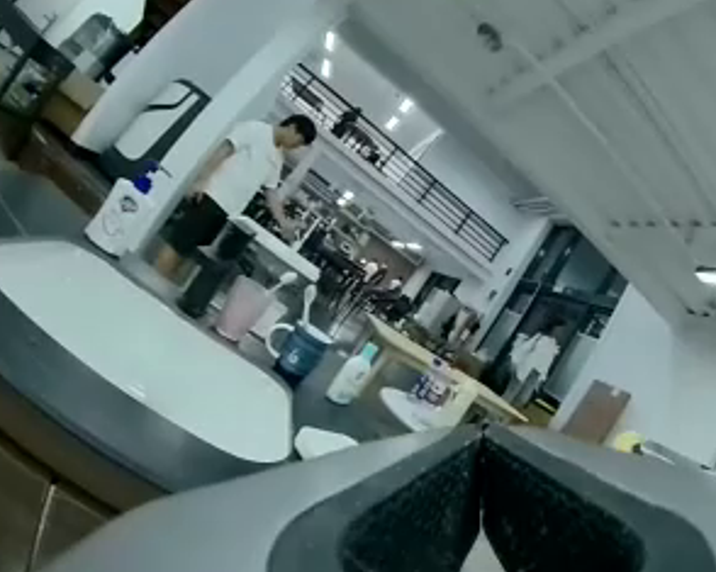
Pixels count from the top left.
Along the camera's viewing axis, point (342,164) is 4.81 m out.
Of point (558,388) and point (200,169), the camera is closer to point (200,169).
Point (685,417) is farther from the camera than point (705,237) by 0.84 m.
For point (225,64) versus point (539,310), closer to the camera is point (225,64).
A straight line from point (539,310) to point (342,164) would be 3.46 m long.
